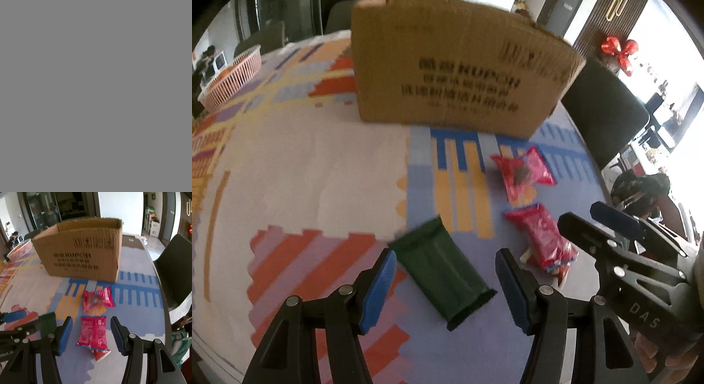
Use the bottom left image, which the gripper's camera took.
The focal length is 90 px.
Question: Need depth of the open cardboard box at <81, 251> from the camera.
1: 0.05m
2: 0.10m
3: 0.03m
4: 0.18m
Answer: 4: 0.18m

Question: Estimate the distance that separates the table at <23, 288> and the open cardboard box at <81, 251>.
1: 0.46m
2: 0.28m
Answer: 2: 0.28m

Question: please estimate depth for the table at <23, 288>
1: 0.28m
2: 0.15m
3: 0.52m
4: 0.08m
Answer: 1: 0.28m

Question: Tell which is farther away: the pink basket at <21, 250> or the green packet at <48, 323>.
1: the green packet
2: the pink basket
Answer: 2: the pink basket

